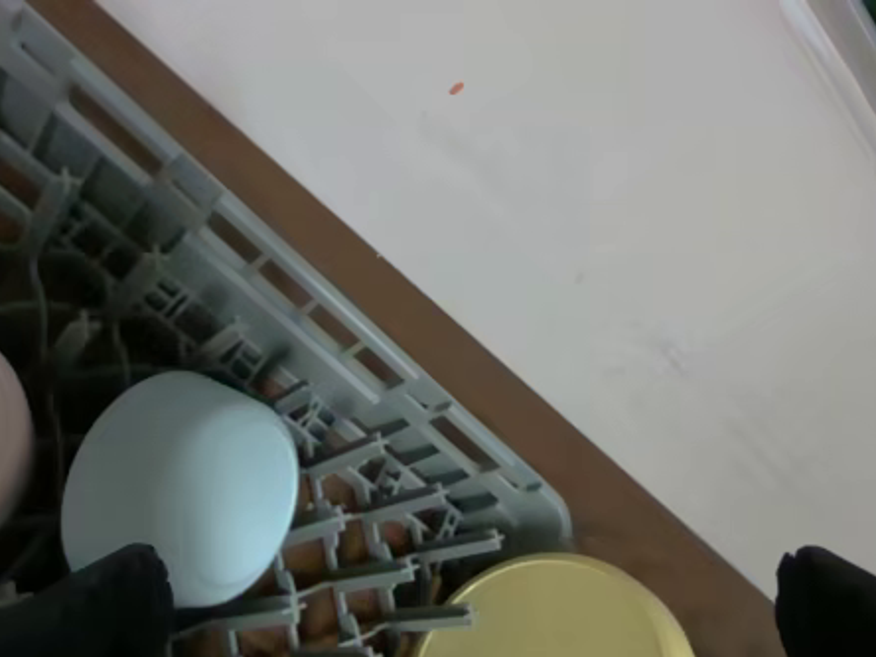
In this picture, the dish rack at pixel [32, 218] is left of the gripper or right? From what I can see, left.
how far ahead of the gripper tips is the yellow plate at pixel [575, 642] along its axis The yellow plate at pixel [575, 642]: 19.7 cm.
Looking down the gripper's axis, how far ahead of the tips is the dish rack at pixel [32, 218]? 27.4 cm forward.
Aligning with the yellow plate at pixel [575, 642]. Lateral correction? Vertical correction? Adjust 6.4 cm right and 24.9 cm down.
